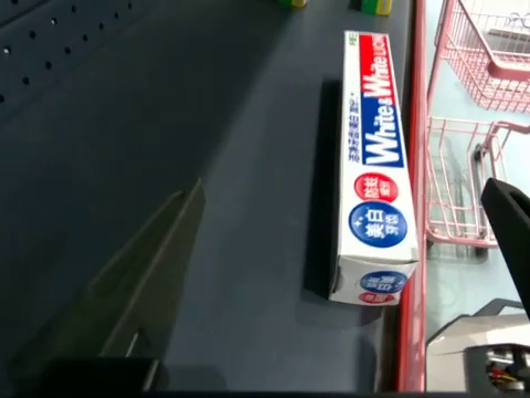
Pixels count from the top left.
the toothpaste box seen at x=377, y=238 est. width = 36 mm
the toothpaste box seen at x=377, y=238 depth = 163 mm
